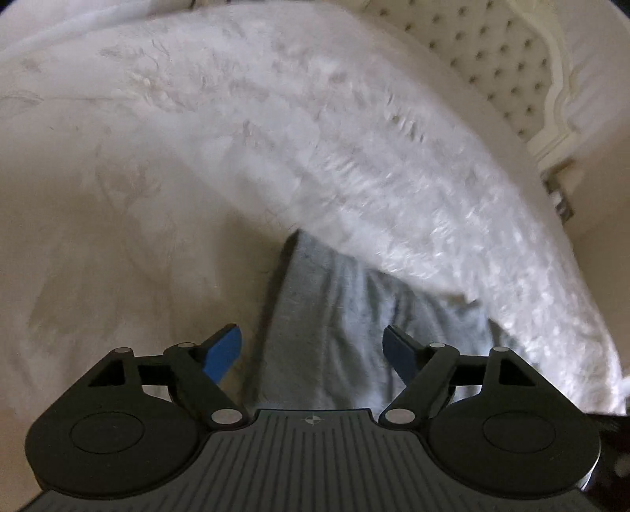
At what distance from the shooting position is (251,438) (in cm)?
5.4

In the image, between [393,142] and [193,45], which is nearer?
[193,45]

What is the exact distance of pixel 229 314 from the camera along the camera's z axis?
0.183 metres

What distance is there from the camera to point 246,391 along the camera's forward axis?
165mm

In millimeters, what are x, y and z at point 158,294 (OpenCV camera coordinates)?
(-94, 17, 162)

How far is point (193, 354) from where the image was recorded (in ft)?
0.320

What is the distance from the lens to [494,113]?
4.101 ft

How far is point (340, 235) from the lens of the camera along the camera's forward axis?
0.876 feet

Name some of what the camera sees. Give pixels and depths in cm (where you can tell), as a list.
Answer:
- white embroidered bedspread [275,138]: 27.9 cm
- pants [335,315]

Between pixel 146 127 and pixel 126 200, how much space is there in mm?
85

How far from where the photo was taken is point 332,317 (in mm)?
211

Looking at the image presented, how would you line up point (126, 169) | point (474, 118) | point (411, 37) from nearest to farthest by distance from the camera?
point (126, 169) < point (474, 118) < point (411, 37)

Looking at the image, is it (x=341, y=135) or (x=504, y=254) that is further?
(x=504, y=254)

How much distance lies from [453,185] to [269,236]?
1.330 feet

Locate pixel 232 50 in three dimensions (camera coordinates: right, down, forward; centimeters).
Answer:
(-11.2, -30.7, 32.0)

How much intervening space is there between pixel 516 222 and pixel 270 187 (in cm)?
68.7

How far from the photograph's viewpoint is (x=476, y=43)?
109.9cm

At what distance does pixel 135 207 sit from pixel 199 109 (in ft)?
0.432
